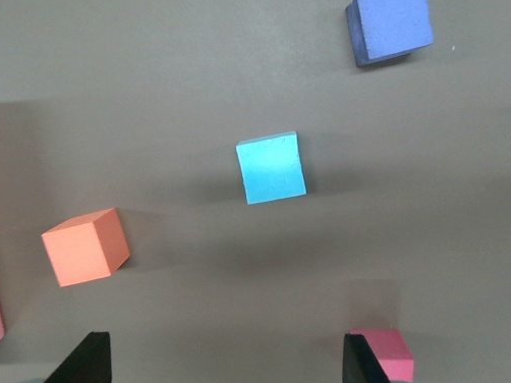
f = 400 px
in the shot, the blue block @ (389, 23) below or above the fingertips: above
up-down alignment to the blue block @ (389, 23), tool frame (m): up by 0.20
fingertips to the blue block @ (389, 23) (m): 0.31
